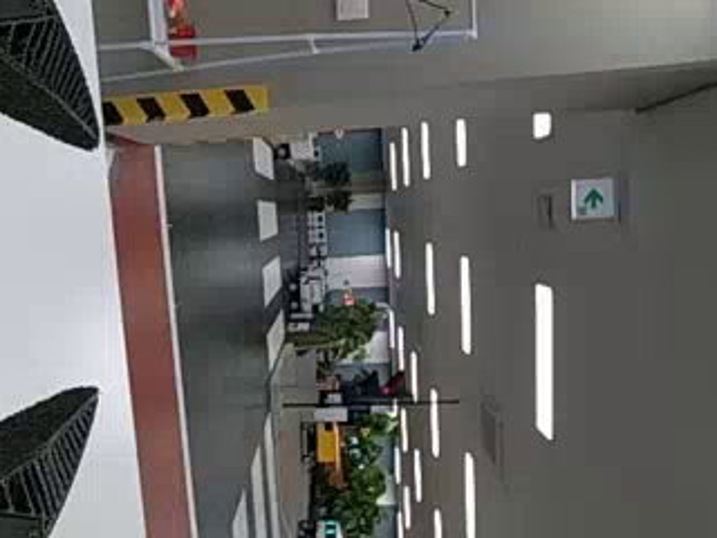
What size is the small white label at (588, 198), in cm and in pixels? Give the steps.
Actual size ≈ 23.7 cm
Edges: (572, 198), (615, 198)
Size in the image = 615 − 572 = 43 px
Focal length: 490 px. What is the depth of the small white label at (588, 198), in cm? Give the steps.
Distance = focal length × actual size ÷ size in the image = 490 × 23.7 ÷ 43 = 270.1 cm
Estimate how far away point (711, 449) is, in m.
2.213
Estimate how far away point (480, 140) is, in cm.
547.4
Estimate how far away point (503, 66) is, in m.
1.867
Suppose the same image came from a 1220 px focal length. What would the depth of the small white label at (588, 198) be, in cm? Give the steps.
Distance = focal length × actual size ÷ size in the image = 1220 × 23.7 ÷ 43 = 672.4 cm
